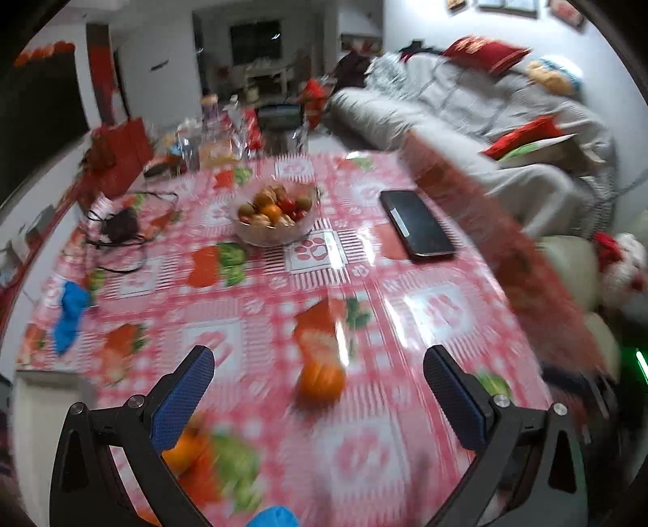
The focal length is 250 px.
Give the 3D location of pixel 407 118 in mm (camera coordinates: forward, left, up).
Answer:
(1177, -523, 924)

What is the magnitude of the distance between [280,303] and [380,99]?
6.650ft

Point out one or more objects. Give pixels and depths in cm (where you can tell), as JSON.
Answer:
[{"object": "small round orange mandarin", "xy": [320, 382], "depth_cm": 18.4}, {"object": "clear glass bowl", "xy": [275, 234]}, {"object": "red-and-white checked tablecloth", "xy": [437, 316], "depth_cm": 25.3}, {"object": "black phone", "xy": [417, 225], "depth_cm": 33.8}]

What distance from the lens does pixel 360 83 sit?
78.08 inches

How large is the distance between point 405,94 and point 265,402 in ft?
8.237

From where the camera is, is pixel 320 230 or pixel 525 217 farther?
pixel 525 217

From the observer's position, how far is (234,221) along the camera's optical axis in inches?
11.66

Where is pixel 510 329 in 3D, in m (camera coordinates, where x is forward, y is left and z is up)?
(0.232, -0.233, -0.063)

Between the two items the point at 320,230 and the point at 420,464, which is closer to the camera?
the point at 420,464

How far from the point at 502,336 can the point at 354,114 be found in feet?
6.471

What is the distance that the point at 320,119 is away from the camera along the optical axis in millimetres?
2099

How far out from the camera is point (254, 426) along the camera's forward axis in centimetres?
18.4

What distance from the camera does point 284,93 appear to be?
3.997 meters

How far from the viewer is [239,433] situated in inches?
7.03

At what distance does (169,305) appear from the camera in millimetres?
266

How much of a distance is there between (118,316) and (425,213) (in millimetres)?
472

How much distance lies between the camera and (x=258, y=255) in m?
0.319

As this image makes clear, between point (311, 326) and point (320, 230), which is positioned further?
point (320, 230)
